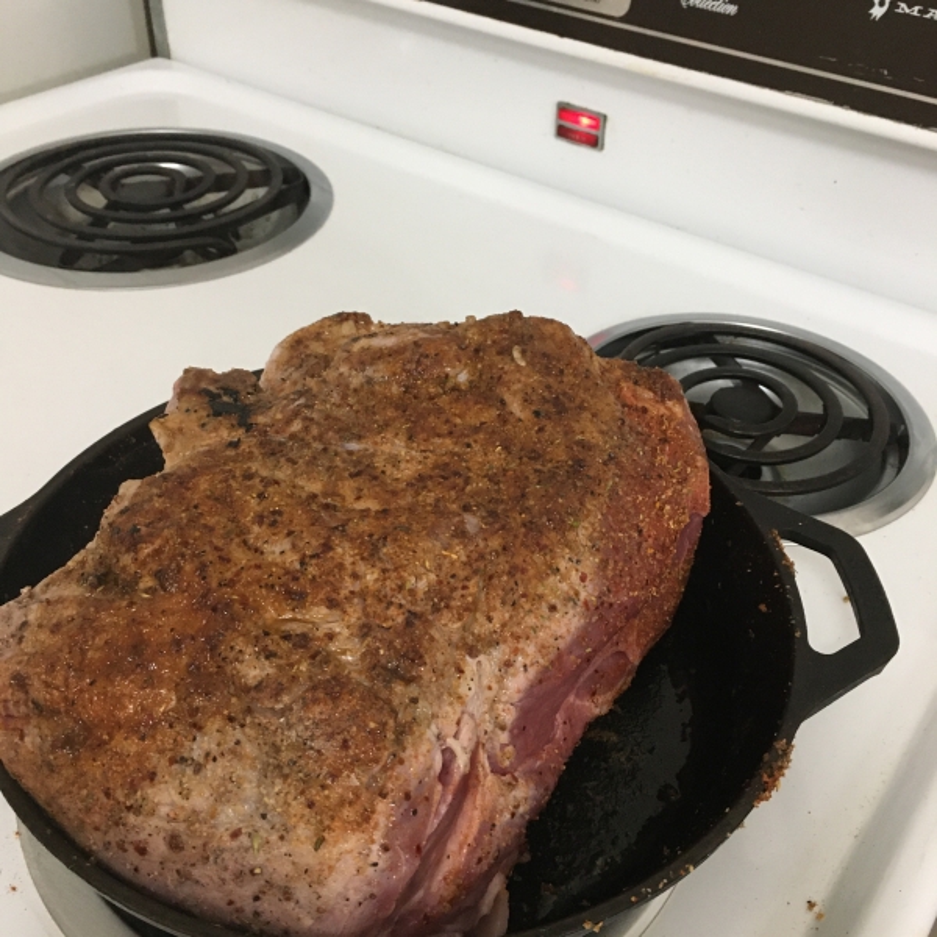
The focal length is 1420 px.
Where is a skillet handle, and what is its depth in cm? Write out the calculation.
Pixel: (861, 594)
Opposite edges: (798, 513), (855, 684)
Span in the image = √((855 - 798)² + (684 - 513)²) = 180 px
Real span ≈ 7.1 cm
Distance from the camera = focal length × real span / span in the image = 1420 × 7.1 / 180 = 56.0 cm
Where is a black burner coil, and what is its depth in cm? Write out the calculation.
Pixel: (780, 406)
Opposite edges: (627, 334), (898, 469)
Span in the image = √((898 - 627)² + (469 - 334)²) = 303 px
Real span ≈ 15.9 cm
Distance from the camera = focal length × real span / span in the image = 1420 × 15.9 / 303 = 74.5 cm
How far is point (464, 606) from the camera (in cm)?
53.8
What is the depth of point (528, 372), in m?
0.61
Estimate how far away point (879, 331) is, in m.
0.80
